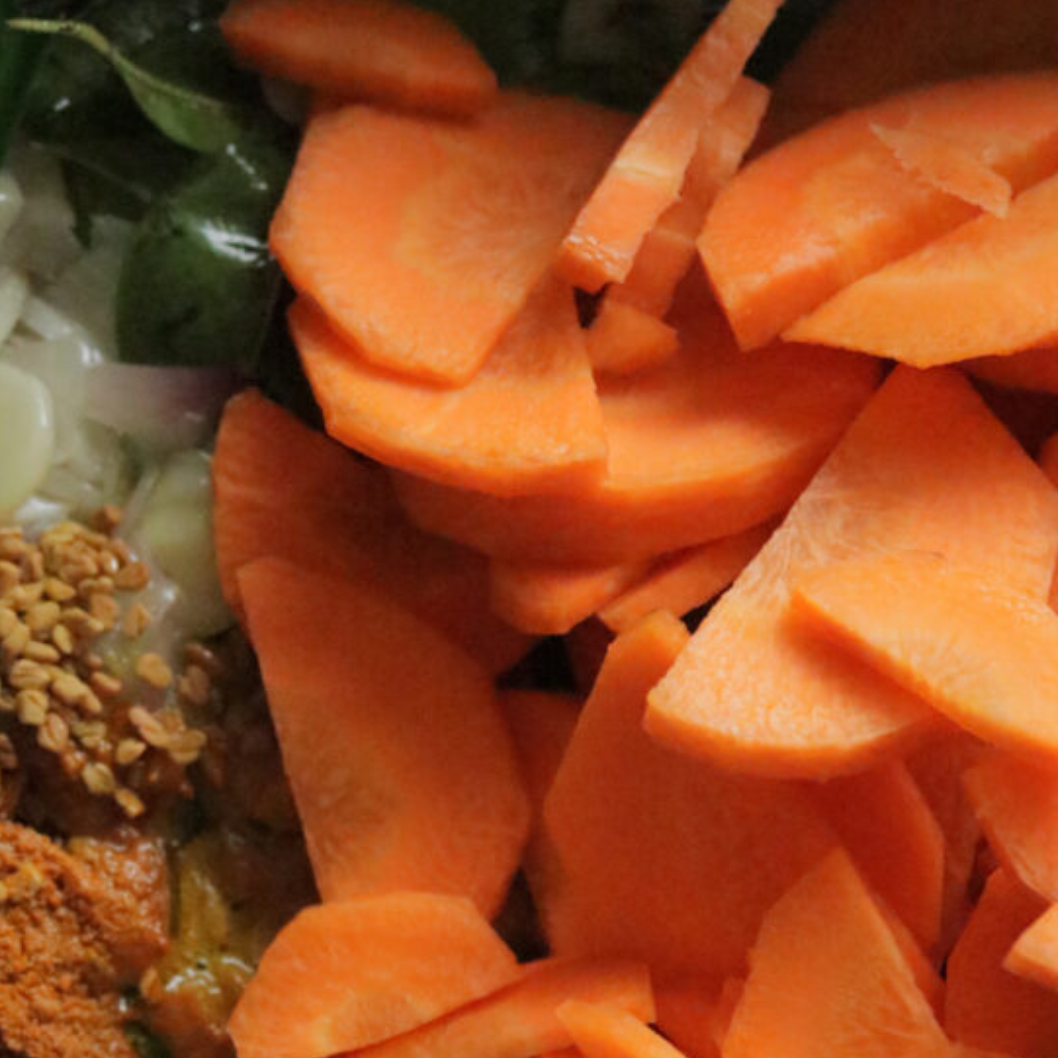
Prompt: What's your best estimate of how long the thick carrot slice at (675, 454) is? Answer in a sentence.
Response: In the real world, the longest dimension of the thick carrot slice at (675, 454) is about 0.049m.

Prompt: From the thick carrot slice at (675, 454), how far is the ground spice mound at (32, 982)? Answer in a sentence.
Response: Going straight from the thick carrot slice at (675, 454) to the ground spice mound at (32, 982) covers 0.089m.

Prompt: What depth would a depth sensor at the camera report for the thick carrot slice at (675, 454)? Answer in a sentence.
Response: From the lens, the thick carrot slice at (675, 454) is about 0.268m away.

